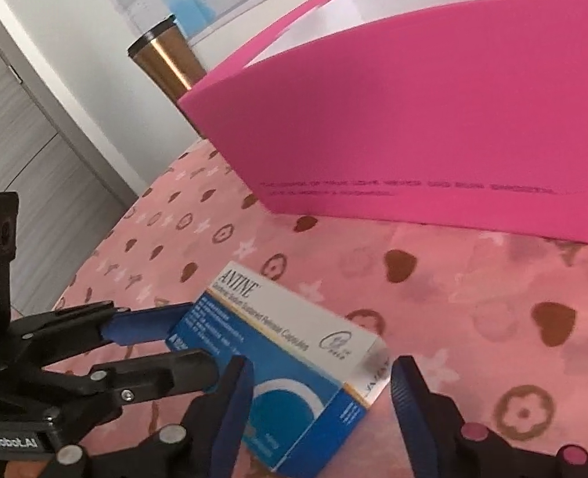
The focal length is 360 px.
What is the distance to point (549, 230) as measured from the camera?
0.125 metres

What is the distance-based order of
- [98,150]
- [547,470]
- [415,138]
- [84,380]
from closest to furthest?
[547,470], [84,380], [415,138], [98,150]

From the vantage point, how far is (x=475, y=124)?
11.2 centimetres

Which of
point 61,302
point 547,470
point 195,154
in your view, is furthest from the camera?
point 195,154

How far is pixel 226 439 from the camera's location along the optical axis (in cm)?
7.8

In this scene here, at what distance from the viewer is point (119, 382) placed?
0.118m

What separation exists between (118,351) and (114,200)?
1.280 meters

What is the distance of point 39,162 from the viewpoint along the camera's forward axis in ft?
3.621

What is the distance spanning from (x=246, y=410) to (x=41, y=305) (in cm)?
146.6

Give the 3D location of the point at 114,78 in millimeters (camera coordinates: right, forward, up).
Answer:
(-526, 876, 477)

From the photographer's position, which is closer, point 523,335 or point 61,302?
point 523,335

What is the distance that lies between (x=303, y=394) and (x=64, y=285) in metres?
1.446

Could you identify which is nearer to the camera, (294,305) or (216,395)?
(216,395)

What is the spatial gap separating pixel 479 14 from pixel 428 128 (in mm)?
53

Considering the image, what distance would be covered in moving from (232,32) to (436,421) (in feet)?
1.949

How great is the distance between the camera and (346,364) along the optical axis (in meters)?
0.114

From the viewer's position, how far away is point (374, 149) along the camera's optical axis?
0.154 metres

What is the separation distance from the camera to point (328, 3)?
0.951 feet

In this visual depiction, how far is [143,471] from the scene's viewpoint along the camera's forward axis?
5.9cm

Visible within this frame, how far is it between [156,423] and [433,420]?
0.161 meters

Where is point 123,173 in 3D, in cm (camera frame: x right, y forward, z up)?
(-70.4, 134.8, 28.3)

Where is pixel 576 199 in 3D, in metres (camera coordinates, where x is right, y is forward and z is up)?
(0.107, 0.105, 0.018)

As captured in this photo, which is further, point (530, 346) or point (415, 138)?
point (415, 138)
